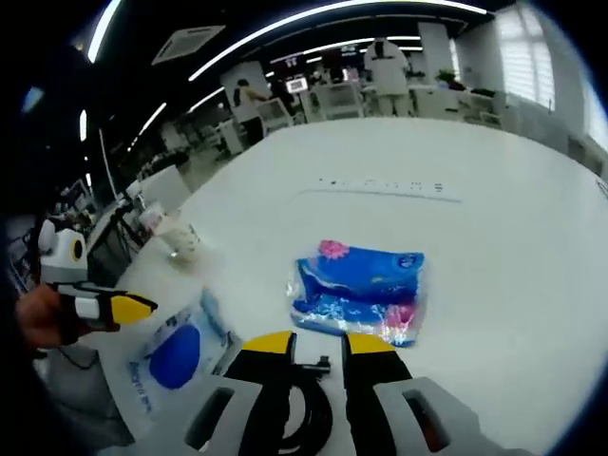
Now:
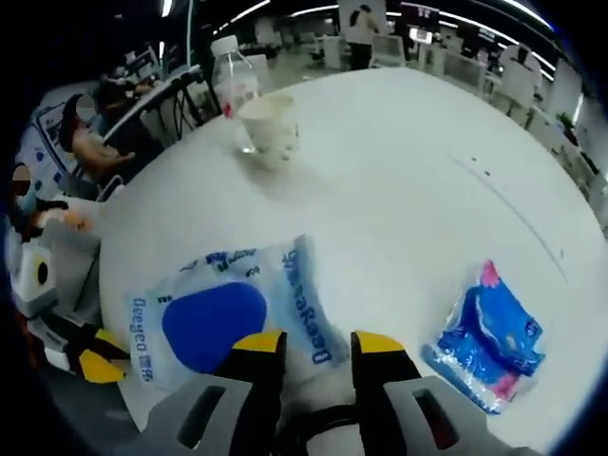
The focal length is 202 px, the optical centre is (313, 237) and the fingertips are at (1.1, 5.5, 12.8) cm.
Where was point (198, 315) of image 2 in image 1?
[167, 354]
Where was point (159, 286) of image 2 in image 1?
[144, 350]
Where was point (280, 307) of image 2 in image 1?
[205, 330]
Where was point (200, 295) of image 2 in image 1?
[166, 342]
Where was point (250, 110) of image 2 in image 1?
[161, 228]
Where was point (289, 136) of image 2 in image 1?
[186, 235]
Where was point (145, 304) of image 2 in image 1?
[139, 364]
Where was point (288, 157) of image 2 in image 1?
[193, 248]
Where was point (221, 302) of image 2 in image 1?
[177, 340]
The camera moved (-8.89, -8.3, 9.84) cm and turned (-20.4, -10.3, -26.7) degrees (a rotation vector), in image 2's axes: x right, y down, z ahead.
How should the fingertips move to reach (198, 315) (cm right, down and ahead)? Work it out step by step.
Match in image 1: (167, 354)
Lens distortion: large, but it mostly cancels out here
Corrected for the turn = (167, 354) rotated by (20.4, 10.3, 26.7) degrees = (209, 212)
Disparity in y = 212 - 315 = -103 px
Pixels from centre = 212 - 237 = -25 px
Depth = (focal length * move down - pixels from centre * move ahead) / disparity = (202 * (-8.3) - (-25) * 9.84) / (-103) = (-1676.6 - (-246)) / (-103) = -1430.6 / (-103) = 13.9 cm
Right of the camera: about -9.6 cm
Down from the camera: about 6.5 cm
From the fingertips = (right, down, depth) - fingertips = (-9.6, 6.5, 13.9) - (1.1, 5.5, 12.8) = (-10.7, 1.0, 1.1) cm
Is that point where the fingertips would close? no
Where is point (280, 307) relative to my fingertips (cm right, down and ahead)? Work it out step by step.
Match in image 1: (205, 330)
Lens distortion: large, but it mostly cancels out here
Corrected for the turn = (205, 330) rotated by (20.4, 10.3, 26.7) degrees = (241, 209)
Disparity in y = 209 - 307 = -98 px
Pixels from centre = 209 - 237 = -28 px
Depth = (focal length * move down - pixels from centre * move ahead) / disparity = (202 * (-8.3) - (-28) * 9.84) / (-98) = (-1676.6 - (-275.52)) / (-98) = -1401.08 / (-98) = 14.3 cm
Right of the camera: about -2.4 cm
Down from the camera: about 5.2 cm
From the fingertips = (right, down, depth) - fingertips = (-2.4, 5.2, 14.3) - (1.1, 5.5, 12.8) = (-3.5, -0.3, 1.5) cm
Is that point where the fingertips would close? no
